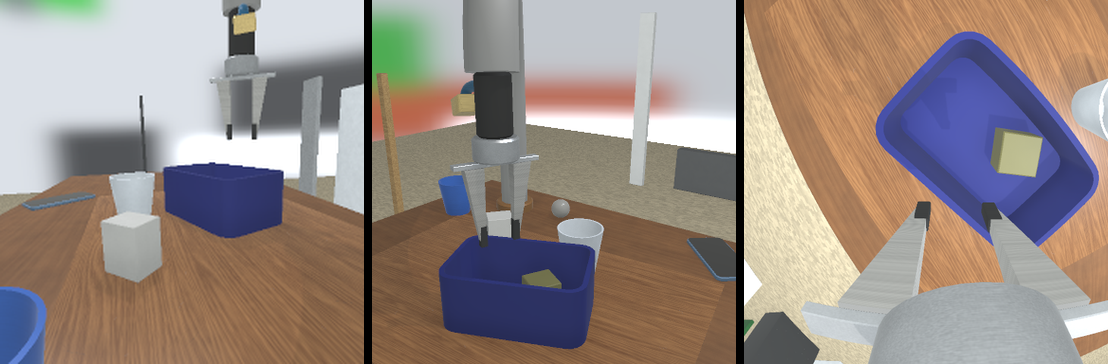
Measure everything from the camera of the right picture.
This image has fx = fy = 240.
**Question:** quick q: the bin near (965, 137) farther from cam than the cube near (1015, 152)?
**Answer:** Yes

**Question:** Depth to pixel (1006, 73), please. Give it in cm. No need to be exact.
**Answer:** 20 cm

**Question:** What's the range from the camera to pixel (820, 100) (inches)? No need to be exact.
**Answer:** 11 in

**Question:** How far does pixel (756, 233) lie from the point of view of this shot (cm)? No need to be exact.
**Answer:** 136 cm

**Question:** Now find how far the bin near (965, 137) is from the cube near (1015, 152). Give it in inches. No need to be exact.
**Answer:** 3 in

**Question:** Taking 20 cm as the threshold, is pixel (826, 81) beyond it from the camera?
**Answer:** Yes

